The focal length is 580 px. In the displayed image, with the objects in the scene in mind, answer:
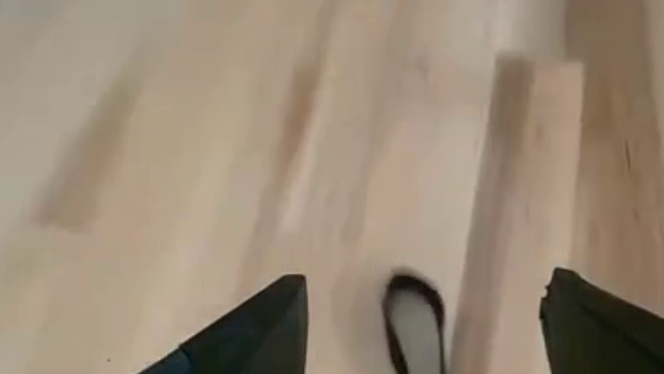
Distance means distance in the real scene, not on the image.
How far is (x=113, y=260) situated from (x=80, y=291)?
0.064 ft

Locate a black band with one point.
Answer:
(415, 341)

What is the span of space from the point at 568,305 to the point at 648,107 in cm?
22.3

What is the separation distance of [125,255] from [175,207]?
32 millimetres

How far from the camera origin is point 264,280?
0.871 ft

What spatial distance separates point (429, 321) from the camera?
244 millimetres

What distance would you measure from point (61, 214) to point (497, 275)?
0.703ft

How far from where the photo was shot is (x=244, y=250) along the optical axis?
0.274m

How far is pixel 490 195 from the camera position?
26.5 cm

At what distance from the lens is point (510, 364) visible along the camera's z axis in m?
0.231

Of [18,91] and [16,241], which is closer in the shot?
[16,241]

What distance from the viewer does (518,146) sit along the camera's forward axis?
27.3cm

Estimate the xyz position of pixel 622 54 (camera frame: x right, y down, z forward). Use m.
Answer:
(0.148, -0.068, 0.286)

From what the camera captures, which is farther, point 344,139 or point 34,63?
point 34,63

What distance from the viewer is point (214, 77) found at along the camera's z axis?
0.322m

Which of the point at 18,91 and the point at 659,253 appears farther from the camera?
the point at 18,91

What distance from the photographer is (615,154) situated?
0.263 meters

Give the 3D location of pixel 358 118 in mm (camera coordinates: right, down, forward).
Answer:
(14, -35, 295)
